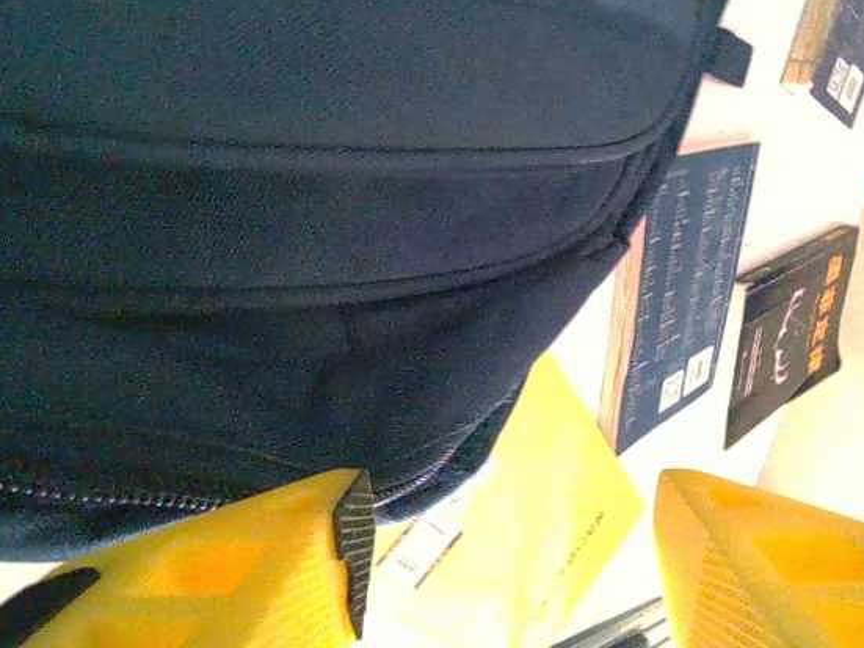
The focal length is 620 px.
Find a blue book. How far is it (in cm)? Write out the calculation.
Location: (675, 283)
Edges: (646, 433), (698, 153)
Size in pixels = √((698 − 646)² + (433 − 153)²) = 285 px
Physical size ≈ 18.3 cm
Depth = focal length × physical size / size in pixels = 620 × 18.3 / 285 = 39.8 cm
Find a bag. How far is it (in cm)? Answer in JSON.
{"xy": [336, 146], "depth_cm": 11.9}
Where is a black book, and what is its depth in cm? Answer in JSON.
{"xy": [795, 294], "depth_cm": 50.4}
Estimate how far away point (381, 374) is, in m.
0.15
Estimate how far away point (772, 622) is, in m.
0.06
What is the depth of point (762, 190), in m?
0.44
